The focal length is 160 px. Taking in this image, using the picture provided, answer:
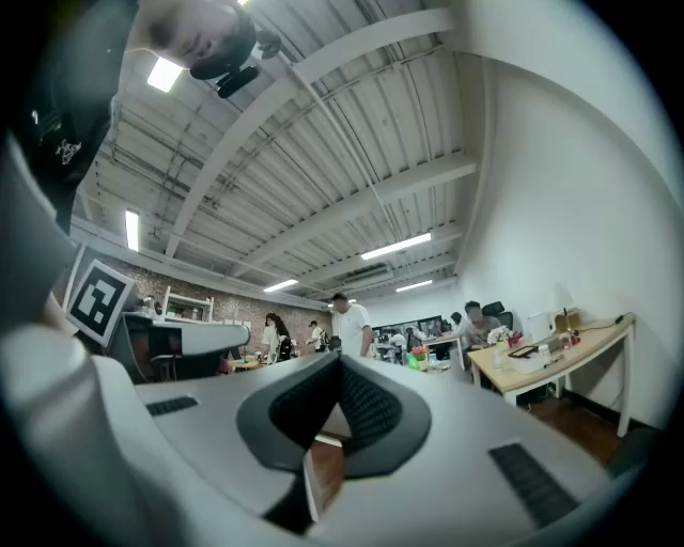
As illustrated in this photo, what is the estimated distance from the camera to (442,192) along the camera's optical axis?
7.705 feet

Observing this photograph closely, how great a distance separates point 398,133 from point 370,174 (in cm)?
66.1

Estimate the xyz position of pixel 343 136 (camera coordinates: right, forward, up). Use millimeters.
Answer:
(7, 1158, 1194)

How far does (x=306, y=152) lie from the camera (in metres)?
1.646

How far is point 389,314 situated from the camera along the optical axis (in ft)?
18.956

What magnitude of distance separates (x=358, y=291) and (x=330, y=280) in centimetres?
127.4

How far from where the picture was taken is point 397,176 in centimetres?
197.5

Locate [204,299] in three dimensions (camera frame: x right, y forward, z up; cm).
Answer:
(-355.3, 338.9, -68.0)

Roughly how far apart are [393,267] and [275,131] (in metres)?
4.768

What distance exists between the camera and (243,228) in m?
2.702

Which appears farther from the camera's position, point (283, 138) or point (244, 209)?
point (244, 209)

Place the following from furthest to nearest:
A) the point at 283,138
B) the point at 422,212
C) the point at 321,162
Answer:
the point at 422,212 > the point at 321,162 > the point at 283,138

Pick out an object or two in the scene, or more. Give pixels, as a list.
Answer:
- table leg [311, 484]

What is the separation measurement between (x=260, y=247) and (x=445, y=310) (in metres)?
5.766

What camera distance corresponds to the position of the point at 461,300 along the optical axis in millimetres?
4628

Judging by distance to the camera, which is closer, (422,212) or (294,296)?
(422,212)

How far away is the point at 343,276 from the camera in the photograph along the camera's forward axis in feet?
17.255

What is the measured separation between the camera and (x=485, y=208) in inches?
72.94
